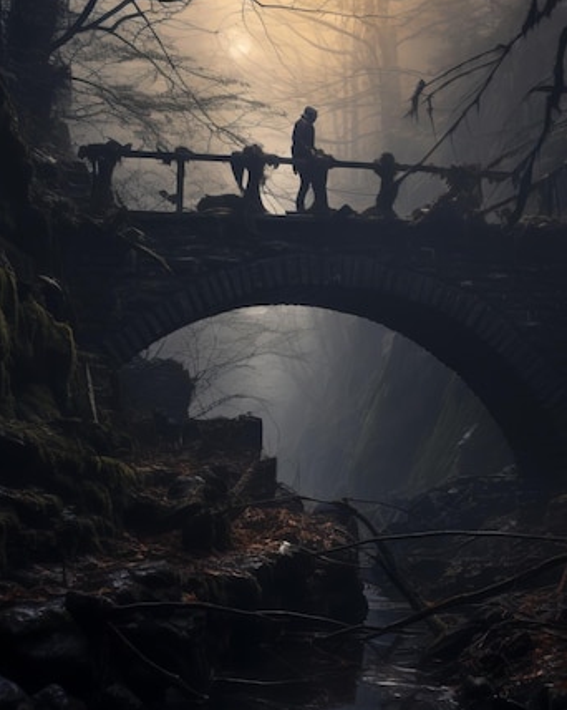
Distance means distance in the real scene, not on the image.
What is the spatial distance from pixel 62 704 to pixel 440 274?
10612mm

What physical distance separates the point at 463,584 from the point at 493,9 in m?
26.7

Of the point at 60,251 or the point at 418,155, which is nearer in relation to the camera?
the point at 60,251

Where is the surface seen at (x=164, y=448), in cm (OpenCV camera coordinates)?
(-186, 147, 1347)

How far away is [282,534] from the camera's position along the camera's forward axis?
393 inches

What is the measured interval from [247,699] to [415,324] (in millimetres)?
9759

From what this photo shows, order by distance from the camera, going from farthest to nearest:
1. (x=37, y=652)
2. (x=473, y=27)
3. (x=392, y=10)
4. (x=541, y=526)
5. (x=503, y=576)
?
1. (x=392, y=10)
2. (x=473, y=27)
3. (x=541, y=526)
4. (x=503, y=576)
5. (x=37, y=652)

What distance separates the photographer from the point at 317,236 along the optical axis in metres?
13.7

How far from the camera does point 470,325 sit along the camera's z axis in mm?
14030

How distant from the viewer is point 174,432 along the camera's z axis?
14.7 m

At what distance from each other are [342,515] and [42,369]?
19.8 feet

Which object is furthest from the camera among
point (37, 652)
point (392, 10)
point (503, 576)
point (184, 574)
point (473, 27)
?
point (392, 10)

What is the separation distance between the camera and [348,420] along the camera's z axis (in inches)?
1674

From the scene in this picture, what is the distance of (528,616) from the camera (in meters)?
7.10

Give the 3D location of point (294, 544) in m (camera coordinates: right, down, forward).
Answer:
(0.11, 2.01, 9.06)

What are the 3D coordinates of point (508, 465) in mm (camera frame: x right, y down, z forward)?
(5450, 2675, 20629)

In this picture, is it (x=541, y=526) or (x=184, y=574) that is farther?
(x=541, y=526)

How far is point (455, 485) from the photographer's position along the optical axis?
60.6ft

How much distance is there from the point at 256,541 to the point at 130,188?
2323cm

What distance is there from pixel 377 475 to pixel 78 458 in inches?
1009

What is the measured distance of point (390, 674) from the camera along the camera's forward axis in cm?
733

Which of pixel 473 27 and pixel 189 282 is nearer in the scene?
pixel 189 282

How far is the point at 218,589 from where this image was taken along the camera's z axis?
6910 mm
